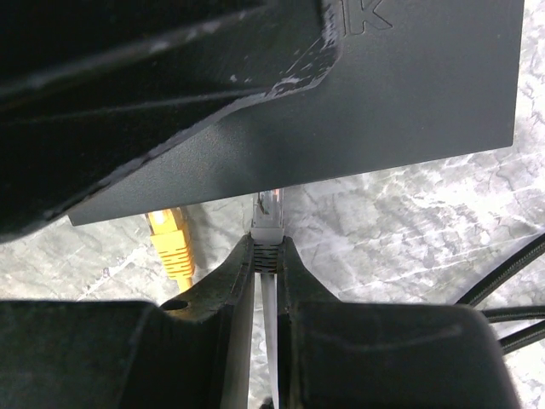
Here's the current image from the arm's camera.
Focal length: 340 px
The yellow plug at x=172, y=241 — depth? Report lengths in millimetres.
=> 133
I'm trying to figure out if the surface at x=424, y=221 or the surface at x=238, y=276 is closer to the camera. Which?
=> surface at x=238, y=276
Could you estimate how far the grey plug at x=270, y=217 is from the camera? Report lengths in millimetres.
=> 133
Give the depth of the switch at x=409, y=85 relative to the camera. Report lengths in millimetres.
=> 108
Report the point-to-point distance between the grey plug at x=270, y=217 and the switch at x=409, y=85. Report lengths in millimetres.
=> 68
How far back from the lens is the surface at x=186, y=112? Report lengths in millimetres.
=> 61
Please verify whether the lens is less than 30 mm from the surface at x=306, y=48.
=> No
